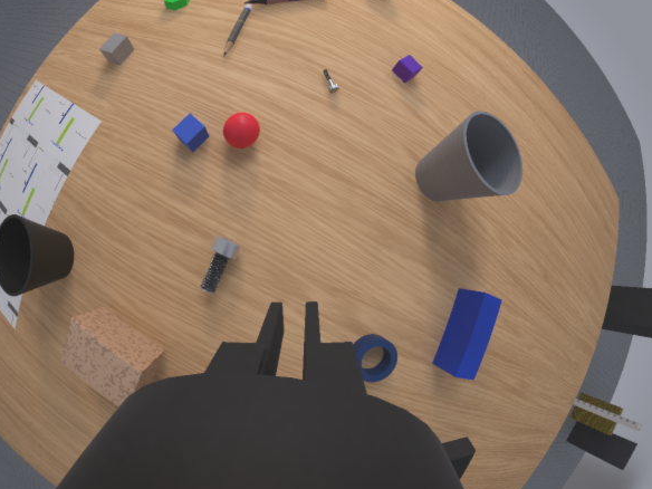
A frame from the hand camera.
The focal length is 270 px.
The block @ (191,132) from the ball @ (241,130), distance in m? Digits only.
0.051
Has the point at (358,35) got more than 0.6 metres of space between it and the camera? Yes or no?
No
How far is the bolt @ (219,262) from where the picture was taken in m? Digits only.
0.224
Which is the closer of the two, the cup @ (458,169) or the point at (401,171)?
cup @ (458,169)
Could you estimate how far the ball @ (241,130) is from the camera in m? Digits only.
0.219
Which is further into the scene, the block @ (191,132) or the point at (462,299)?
point at (462,299)
